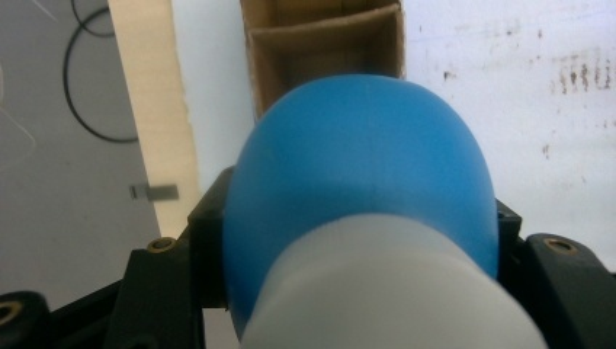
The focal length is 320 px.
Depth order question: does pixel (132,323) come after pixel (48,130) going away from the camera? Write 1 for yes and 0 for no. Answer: 0
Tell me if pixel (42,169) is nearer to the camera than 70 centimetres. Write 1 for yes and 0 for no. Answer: 0
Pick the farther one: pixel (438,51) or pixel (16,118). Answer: pixel (16,118)
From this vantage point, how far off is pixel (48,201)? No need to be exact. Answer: 115 centimetres
